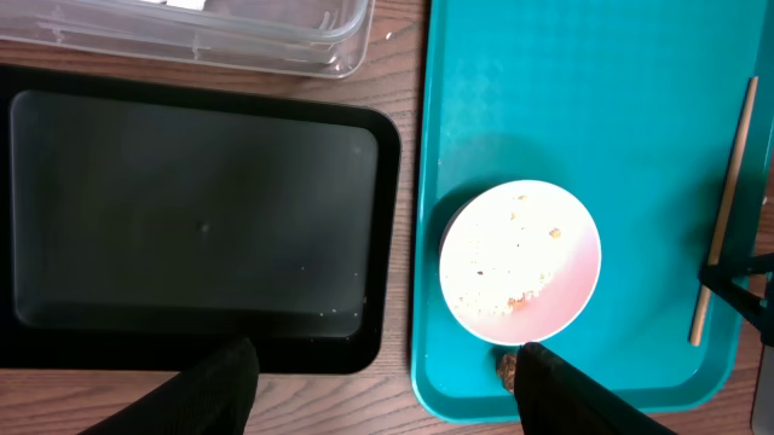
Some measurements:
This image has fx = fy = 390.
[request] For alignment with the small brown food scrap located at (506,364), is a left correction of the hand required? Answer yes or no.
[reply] No
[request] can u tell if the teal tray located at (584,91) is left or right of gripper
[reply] Easy: right.
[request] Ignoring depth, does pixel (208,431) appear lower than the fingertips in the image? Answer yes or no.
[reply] Yes.
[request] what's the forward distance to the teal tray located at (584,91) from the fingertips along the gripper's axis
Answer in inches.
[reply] The teal tray located at (584,91) is 10.1 inches ahead.
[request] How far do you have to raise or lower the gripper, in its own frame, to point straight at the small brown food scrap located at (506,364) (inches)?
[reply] Jog 7.0 inches down.
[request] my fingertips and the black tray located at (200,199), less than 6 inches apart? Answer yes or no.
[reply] No
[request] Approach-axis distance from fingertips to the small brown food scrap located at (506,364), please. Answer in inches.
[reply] 6.5 inches or so.
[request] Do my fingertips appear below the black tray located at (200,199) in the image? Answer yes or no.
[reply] Yes.
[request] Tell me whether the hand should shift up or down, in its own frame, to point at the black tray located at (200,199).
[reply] To aim directly at the black tray located at (200,199), the end effector must shift, in its own frame, down.
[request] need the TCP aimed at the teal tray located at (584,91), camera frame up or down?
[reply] Direction: up.
